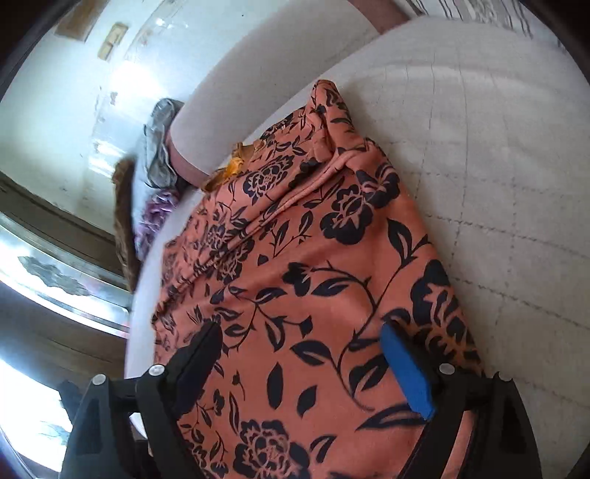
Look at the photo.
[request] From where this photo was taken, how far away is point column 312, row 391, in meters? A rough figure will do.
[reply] 0.12 m.
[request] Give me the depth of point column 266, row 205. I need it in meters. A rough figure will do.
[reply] 0.24 m.
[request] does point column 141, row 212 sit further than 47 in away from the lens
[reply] No.
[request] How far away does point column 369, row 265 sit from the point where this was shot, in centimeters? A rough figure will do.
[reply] 13 cm.
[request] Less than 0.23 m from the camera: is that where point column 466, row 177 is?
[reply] Yes.
